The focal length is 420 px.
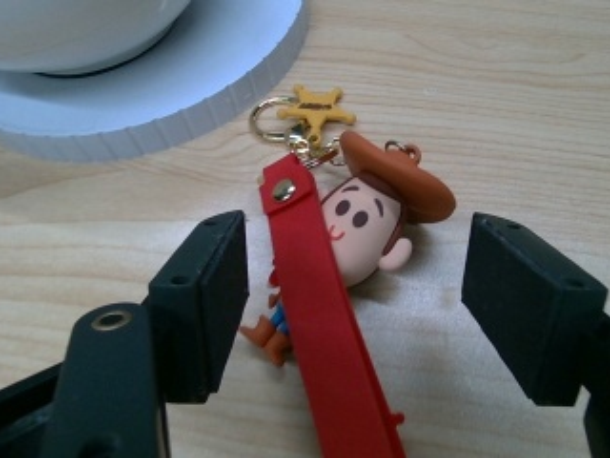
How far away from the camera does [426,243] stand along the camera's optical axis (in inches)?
5.38

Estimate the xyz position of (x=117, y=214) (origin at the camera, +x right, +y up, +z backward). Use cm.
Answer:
(-6.8, 0.5, -15.3)

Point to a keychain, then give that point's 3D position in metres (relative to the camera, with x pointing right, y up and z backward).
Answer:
[340,249], at (0.010, -0.006, -0.113)

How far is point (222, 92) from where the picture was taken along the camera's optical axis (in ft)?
0.524

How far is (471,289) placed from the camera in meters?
0.092

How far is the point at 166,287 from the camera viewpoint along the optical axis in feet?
0.222

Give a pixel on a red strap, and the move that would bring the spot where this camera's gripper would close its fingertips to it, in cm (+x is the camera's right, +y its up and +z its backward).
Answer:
(317,315), offset (-1.1, -1.5, 0.7)

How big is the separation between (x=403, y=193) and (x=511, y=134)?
0.231 feet

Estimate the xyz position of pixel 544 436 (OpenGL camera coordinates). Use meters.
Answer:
(0.064, -0.055, -0.107)

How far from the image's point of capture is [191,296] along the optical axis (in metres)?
0.067

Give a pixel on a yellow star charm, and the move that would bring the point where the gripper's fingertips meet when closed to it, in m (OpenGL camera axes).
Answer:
[319, 105], offset (-0.008, 0.055, -0.052)

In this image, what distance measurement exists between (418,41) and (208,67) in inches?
3.71

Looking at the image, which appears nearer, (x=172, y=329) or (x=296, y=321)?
(x=172, y=329)

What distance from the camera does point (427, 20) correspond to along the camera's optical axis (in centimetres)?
19.2

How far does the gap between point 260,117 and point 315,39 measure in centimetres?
5.3

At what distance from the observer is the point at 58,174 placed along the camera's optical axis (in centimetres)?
16.4

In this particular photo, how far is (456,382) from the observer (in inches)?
4.53

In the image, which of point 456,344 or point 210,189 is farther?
point 210,189

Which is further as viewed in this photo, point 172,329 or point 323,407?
point 323,407

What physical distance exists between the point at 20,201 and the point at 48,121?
0.032m
